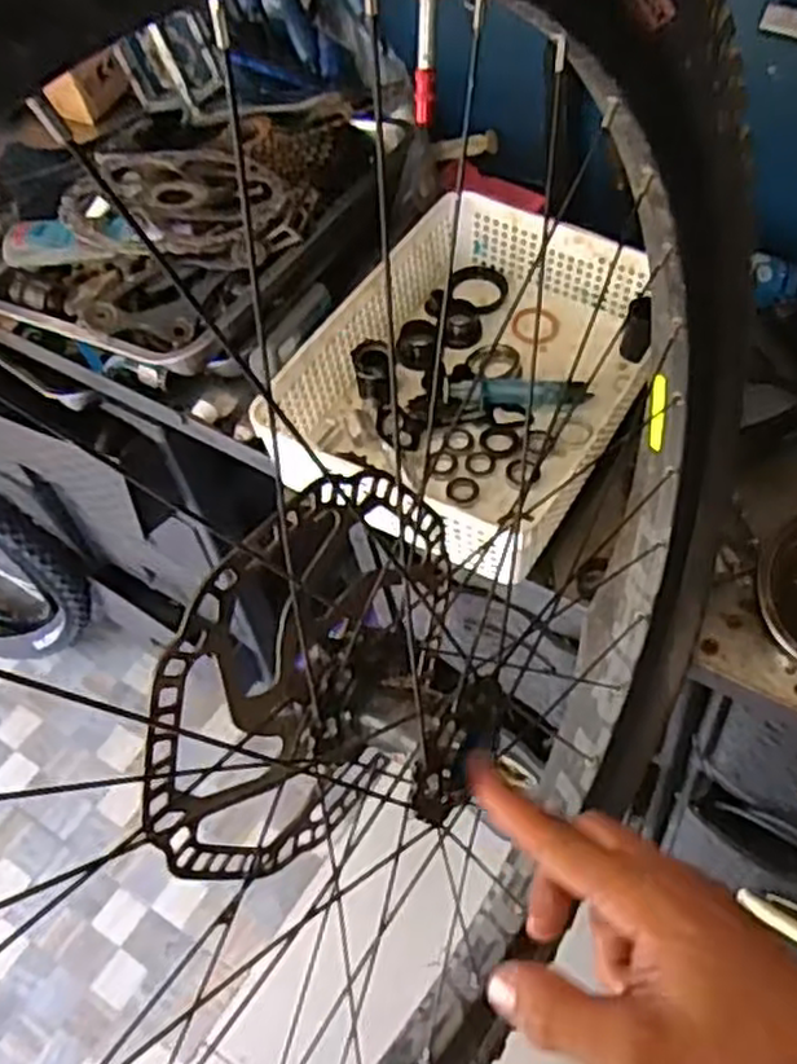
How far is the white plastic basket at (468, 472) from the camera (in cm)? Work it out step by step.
Endpoints: (646, 252), (455, 563)
Physical size ~ 30.9 cm
Size in the image = sqrt((646 - 455)**2 + (563 - 252)**2) = 365 px
Focal length ~ 890 px
Distance = focal length * physical size / size in the image = 890 * 30.9 / 365 = 75.3 cm
